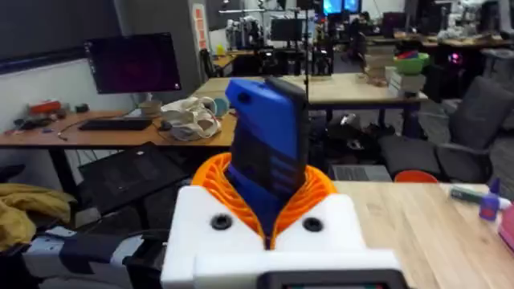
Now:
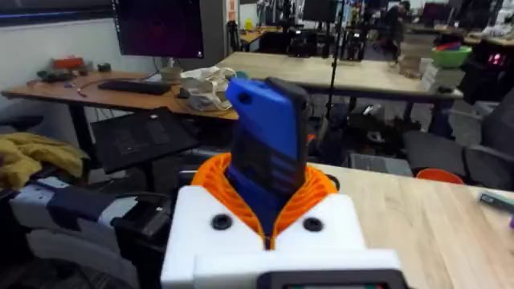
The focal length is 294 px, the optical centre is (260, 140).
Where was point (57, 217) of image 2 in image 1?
[69, 264]
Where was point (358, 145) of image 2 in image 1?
[340, 154]
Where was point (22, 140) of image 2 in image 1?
[5, 191]
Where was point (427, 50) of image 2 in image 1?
[389, 59]
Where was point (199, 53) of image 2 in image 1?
[176, 85]
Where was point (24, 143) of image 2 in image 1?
[8, 194]
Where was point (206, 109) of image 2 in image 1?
[190, 139]
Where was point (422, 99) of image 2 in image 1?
[391, 105]
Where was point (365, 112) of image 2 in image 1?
[342, 122]
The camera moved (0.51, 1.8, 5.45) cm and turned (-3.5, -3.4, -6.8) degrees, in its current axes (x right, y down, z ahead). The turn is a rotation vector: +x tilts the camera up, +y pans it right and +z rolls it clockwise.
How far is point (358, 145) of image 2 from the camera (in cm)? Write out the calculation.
Match in image 1: (340, 154)
Lens distortion: small
Corrected for the turn = (340, 154) rotated by (3.5, 3.4, 6.8) degrees = (358, 147)
Parallax in y = 147 - 145 = 2 px, too small to triangulate
Estimated depth ≈ 245.4 cm
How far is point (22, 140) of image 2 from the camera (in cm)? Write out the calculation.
Match in image 1: (5, 191)
Lens distortion: small
Corrected for the turn = (5, 191) rotated by (3.5, 3.4, 6.8) degrees = (32, 143)
Parallax in x = 32 - 22 = 10 px
Pixels from centre = 32 - 260 = -228 px
Depth = (focal length * move right - pixels from centre * move ahead) / parallax = (294 * 0.51 - (-228) * 5.45) / 10 = (149.94 - (-1242.6)) / 10 = 1392.54 / 10 = 139.3 cm
